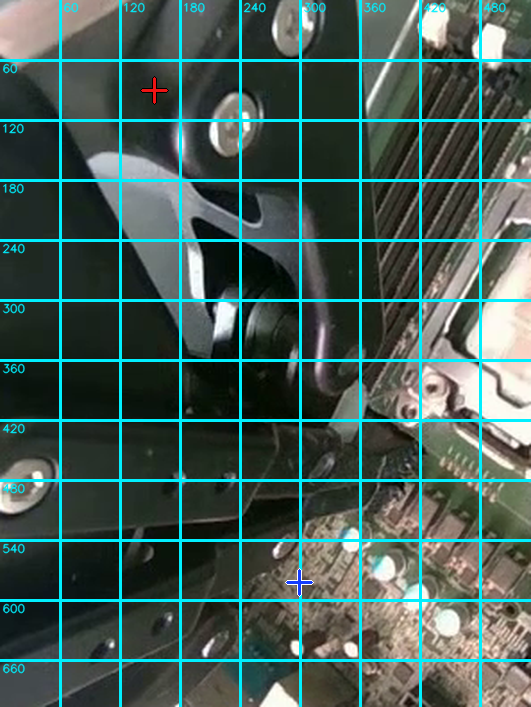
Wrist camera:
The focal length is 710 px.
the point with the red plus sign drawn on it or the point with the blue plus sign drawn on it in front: the point with the red plus sign drawn on it
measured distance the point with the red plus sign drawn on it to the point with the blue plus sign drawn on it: 208 millimeters
